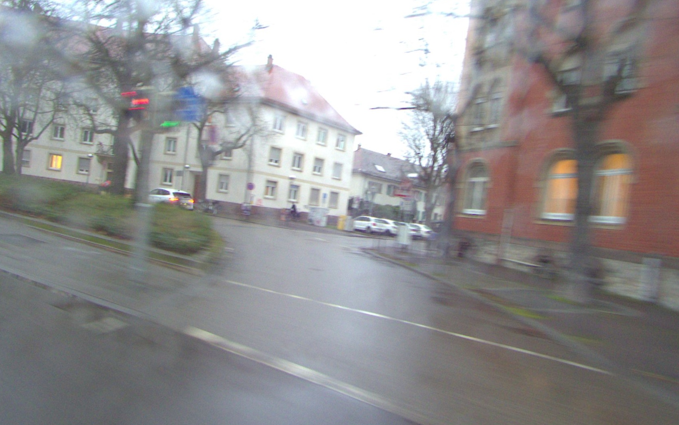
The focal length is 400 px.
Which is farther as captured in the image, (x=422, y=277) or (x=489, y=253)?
(x=489, y=253)

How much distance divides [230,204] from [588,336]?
110 ft

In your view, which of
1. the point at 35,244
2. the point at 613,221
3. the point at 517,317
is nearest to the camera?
the point at 517,317

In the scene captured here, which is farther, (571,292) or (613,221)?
(613,221)

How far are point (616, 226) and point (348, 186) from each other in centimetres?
3246

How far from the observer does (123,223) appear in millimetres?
9960

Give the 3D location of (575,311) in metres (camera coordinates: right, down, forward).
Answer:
(5.06, 2.05, 8.68)

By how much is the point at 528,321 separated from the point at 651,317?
358cm

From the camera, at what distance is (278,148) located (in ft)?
123

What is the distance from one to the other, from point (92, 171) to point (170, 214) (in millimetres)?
33351

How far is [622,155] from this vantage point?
44.0 feet

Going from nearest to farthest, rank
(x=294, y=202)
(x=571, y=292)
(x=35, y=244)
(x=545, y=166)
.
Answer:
(x=35, y=244), (x=571, y=292), (x=545, y=166), (x=294, y=202)

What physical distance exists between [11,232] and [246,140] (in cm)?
2779

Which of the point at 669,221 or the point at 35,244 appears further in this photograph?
the point at 669,221

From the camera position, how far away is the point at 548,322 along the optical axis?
7445 millimetres

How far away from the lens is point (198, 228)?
11020mm

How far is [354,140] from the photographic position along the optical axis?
4404 centimetres

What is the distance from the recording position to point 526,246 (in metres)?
16.3

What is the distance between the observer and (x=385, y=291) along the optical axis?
28.3 ft

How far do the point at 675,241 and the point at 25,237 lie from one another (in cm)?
1649

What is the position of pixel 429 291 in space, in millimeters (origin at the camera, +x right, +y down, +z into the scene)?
(2139, 1795, 9469)

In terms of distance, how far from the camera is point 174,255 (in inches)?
334

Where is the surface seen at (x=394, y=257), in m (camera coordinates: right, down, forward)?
(2.23, 1.78, 16.17)
